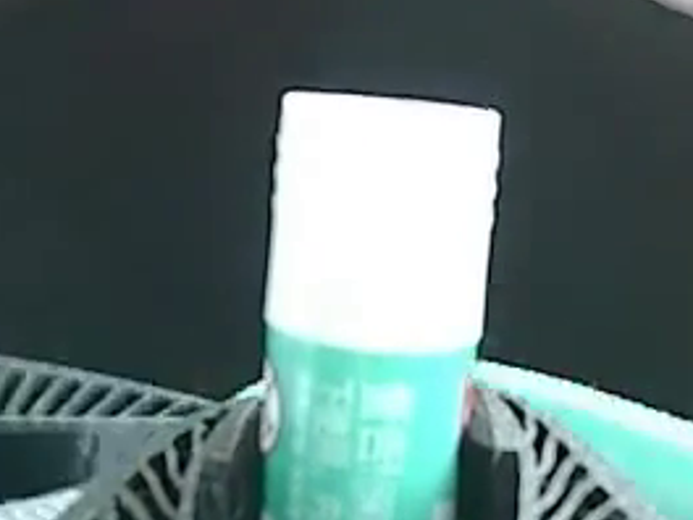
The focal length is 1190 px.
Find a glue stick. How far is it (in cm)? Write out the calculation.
Pixel: (366, 397)
Edges: (264, 480), (453, 492)
Span in pixels = sqrt((453 - 264)^2 + (492 - 480)^2) = 189 px
True span ≈ 1.9 cm
Depth = focal length * true span / span in pixels = 1190 * 1.9 / 189 = 12.0 cm
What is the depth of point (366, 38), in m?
0.645
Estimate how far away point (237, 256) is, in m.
0.527
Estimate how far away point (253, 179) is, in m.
0.567
